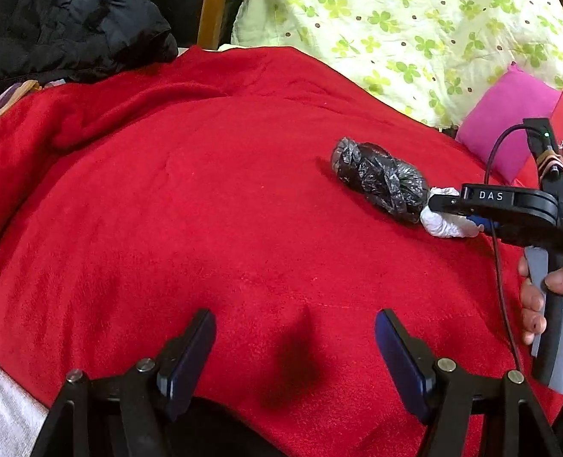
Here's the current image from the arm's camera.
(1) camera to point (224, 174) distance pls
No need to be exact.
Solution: 26 cm
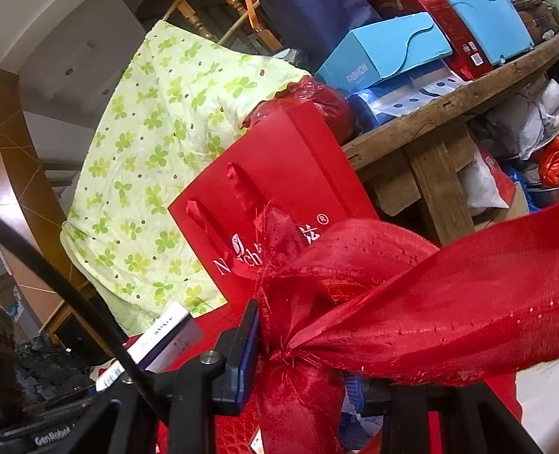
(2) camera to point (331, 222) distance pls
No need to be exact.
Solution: 31 cm
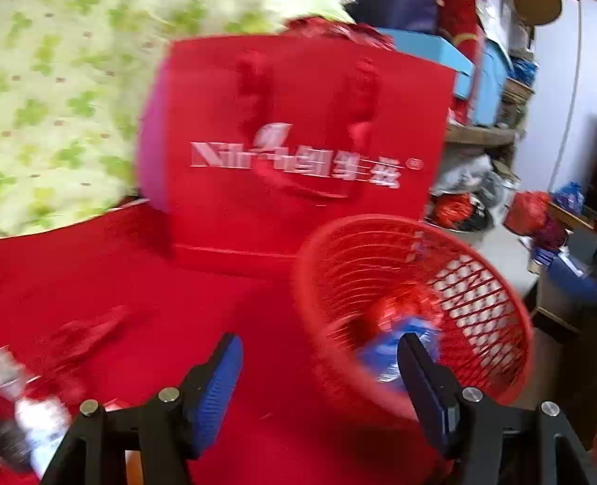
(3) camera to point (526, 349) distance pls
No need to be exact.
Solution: 19 cm
